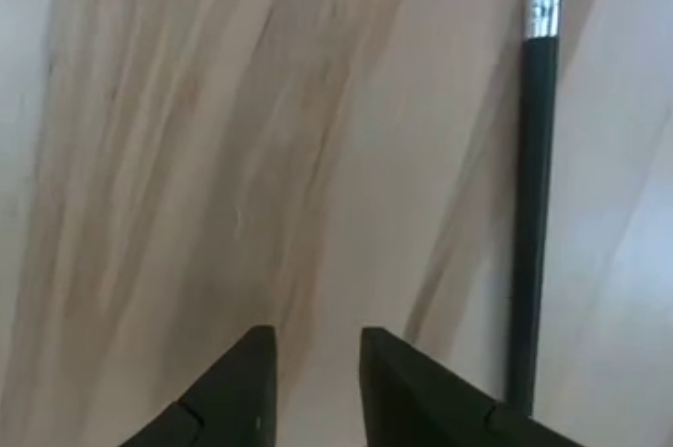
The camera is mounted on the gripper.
> Lateral offset, tool tip to the dark-handled brush @ (527, 156) in cm?
Best guess: 4.6 centimetres right.
> From where this photo was taken, how far away is the dark-handled brush @ (527, 156) in cm?
12.7 centimetres.
> In the wrist-mounted camera's frame, is an up or a down shift needed to point at the dark-handled brush @ (527, 156)?
Up, in its own frame.
